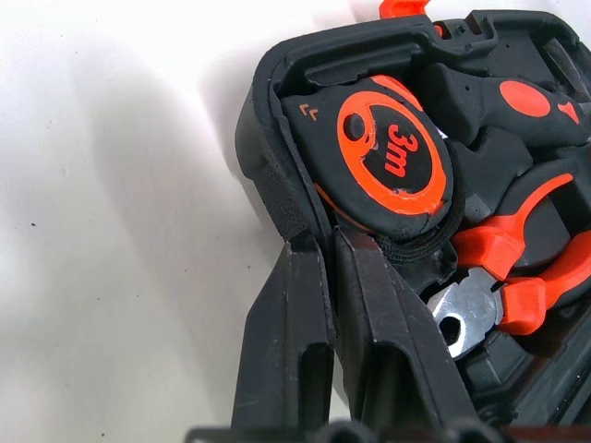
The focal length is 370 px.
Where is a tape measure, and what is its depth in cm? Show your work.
Location: (372, 149)
Opposite edges: (343, 86), (413, 236)
Size in pixels = sqrt((413 - 343)^2 + (236 - 86)^2) = 166 px
True size ≈ 5.2 cm
Distance = focal length * true size / size in pixels = 370 * 5.2 / 166 = 11.6 cm
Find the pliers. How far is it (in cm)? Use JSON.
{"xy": [487, 299], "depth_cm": 12.2}
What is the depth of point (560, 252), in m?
0.147
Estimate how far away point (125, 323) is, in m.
0.115
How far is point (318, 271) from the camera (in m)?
0.074
